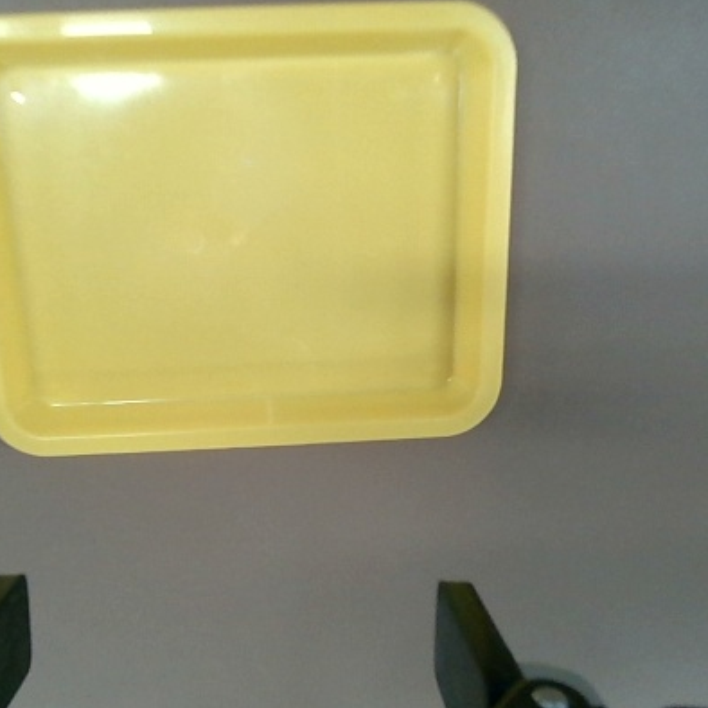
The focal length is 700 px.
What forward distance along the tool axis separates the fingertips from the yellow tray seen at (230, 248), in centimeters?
In the gripper's forward direction, the gap from the tips to the yellow tray seen at (230, 248) measures 29.7 cm.
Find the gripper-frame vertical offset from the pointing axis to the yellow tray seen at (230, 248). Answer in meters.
The gripper's vertical error to the yellow tray seen at (230, 248), expressed in its own frame, is 0.085 m up.
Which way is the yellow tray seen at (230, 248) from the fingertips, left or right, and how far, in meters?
The arm's lateral step to align the jaws with the yellow tray seen at (230, 248) is 0.021 m to the left.
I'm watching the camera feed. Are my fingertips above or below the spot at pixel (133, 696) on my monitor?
The fingertips appear above the spot at pixel (133, 696) in the picture.
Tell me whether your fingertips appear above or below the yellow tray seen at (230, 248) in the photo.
The fingertips appear below the yellow tray seen at (230, 248) in the photo.
